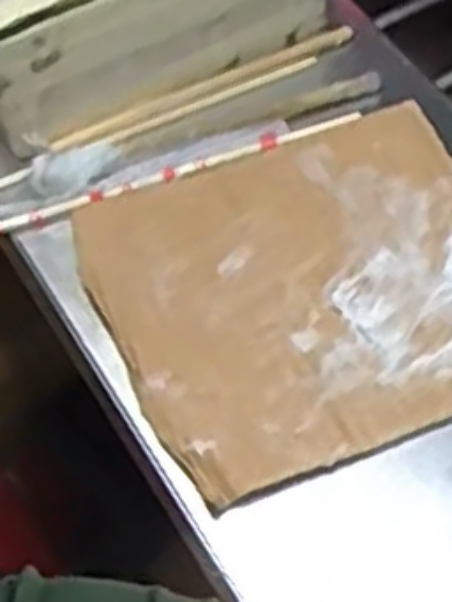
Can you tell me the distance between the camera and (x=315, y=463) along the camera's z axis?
0.490 m

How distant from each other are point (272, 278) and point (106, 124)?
0.453 feet

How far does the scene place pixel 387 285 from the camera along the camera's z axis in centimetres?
53.7

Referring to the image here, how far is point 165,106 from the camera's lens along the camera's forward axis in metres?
0.621

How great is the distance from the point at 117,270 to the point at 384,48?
0.688 ft

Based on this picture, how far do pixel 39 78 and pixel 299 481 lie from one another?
237 millimetres

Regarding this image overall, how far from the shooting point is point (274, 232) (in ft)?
1.830

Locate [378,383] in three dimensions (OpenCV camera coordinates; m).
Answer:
(0.068, 0.037, 0.507)

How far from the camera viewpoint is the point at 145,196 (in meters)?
0.583

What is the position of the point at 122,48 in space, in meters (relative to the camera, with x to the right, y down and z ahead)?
(-0.052, -0.128, 0.584)

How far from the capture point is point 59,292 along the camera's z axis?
22.15 inches

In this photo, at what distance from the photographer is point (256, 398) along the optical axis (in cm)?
50.8

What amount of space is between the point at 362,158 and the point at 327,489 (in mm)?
180

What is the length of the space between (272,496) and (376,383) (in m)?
0.068

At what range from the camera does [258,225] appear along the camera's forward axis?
1.845 feet

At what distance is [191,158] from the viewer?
0.593m

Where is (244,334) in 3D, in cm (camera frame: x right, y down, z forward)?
(0.9, 1.5, 52.6)

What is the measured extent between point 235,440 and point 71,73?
0.209 metres
